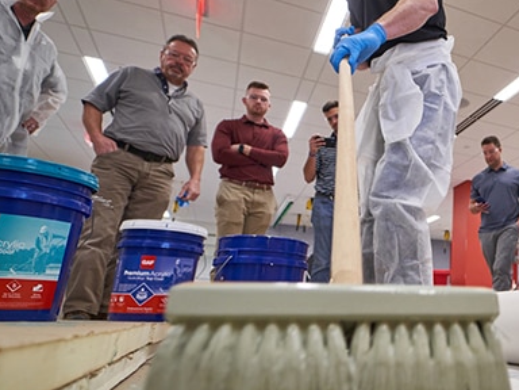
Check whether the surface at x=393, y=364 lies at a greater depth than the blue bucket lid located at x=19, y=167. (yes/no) No
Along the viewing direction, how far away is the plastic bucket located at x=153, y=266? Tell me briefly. Roughly 57.0 inches.
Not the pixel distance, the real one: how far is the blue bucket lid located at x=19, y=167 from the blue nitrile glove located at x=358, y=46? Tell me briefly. About 35.3 inches apart.
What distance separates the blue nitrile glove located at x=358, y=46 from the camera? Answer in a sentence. It's 49.7 inches away.
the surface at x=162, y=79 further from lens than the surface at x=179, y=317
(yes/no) Yes
